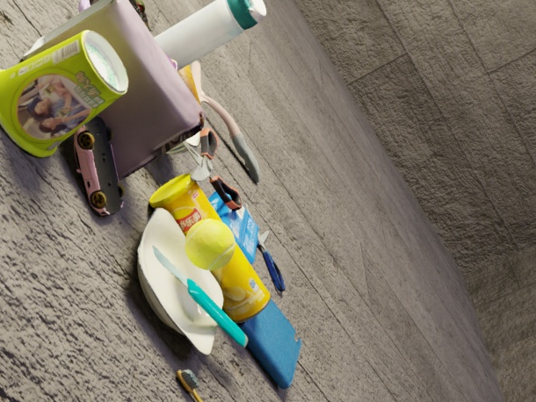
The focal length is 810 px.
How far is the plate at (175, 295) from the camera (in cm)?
100.4
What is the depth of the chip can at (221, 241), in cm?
111.3
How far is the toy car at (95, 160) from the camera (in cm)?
96.0
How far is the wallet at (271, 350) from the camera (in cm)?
119.6
